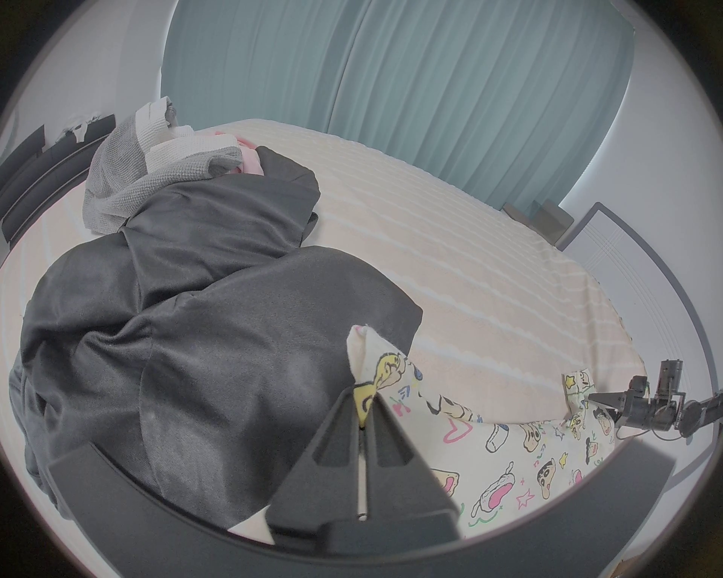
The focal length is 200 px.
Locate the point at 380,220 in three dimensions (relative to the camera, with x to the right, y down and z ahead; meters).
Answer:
(0.036, -0.122, 0.334)

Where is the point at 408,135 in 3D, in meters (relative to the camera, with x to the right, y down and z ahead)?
(0.288, -0.932, 0.972)

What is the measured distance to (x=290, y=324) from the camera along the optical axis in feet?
0.343

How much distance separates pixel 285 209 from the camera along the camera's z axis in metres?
0.159

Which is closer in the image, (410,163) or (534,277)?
(534,277)

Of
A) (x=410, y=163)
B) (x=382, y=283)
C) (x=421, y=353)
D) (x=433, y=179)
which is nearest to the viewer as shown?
(x=382, y=283)

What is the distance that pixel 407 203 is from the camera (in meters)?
0.437

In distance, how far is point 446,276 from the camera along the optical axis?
11.15 inches

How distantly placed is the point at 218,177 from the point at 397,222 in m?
0.289

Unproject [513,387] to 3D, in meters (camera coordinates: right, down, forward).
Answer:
(0.186, 0.119, 0.184)

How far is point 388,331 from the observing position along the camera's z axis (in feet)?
0.473

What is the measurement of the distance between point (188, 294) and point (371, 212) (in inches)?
12.46

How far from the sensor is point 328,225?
27.3 cm

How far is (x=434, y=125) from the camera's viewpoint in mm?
899

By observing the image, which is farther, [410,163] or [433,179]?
[410,163]

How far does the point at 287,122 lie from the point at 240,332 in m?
1.484

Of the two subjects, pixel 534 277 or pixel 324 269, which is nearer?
pixel 324 269

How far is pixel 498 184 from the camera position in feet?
3.485

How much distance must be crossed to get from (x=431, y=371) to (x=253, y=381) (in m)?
0.152

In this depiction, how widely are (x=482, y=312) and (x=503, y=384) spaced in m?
0.105

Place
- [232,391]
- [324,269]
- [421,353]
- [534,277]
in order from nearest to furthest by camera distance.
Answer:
[232,391] → [324,269] → [421,353] → [534,277]

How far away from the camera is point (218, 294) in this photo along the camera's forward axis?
0.287 feet

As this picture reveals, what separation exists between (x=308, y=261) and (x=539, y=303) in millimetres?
500
